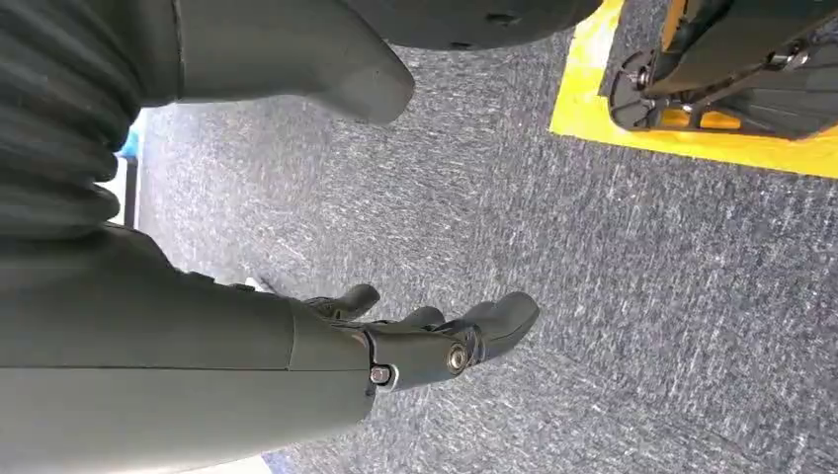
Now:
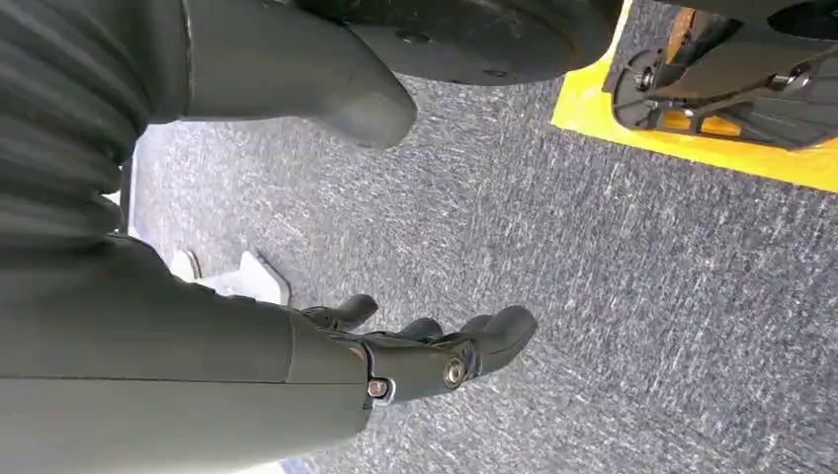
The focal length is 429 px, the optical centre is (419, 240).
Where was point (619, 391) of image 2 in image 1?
[636, 398]
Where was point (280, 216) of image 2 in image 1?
[282, 241]
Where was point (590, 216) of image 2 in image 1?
[594, 220]
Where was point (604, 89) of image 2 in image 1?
[600, 93]
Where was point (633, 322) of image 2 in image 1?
[646, 325]
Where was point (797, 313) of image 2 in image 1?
[816, 305]
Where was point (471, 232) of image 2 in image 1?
[475, 244]
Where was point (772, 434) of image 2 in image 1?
[801, 434]
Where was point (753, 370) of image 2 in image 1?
[775, 367]
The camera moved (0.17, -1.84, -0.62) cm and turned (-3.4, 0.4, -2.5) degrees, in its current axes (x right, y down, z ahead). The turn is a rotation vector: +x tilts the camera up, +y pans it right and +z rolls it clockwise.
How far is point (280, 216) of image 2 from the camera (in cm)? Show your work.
In image 1: (282, 241)
Lens distortion: small
Corrected for the turn = (282, 241) rotated by (3.4, -0.4, 2.5) degrees = (279, 209)
Disparity in y = 209 - 216 = -7 px, too small to triangulate
Estimated depth ~ 121.1 cm
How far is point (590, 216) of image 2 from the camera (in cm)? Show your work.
In image 1: (594, 220)
Lens distortion: small
Corrected for the turn = (594, 220) rotated by (3.4, -0.4, 2.5) degrees = (592, 202)
Disparity in y = 202 - 216 = -14 px
Pixels from centre = 202 - 240 = -38 px
Depth = (focal length * move down - pixels from centre * move ahead) / disparity = (429 * (-1.84) - (-38) * (-0.62)) / (-14) = (-789.36 - 23.56) / (-14) = -812.92 / (-14) = 58.1 cm
